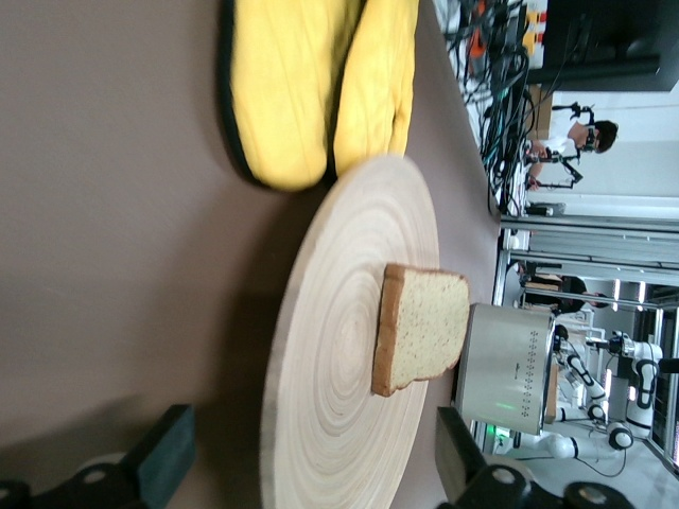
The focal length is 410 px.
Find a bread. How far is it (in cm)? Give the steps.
Position in the image: (419, 330)
Opposite edges: (414, 380), (430, 269)
Span in the image = sqrt((430 - 414)**2 + (380 - 269)**2) = 112 px
Actual span ~ 10.0 cm
Distance = focal length * actual span / span in the image = 410 * 10.0 / 112 = 36.6 cm
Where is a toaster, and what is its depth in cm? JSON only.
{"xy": [509, 366], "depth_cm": 79.1}
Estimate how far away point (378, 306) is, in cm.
31.4
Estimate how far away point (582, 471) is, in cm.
223.9
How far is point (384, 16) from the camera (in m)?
0.237
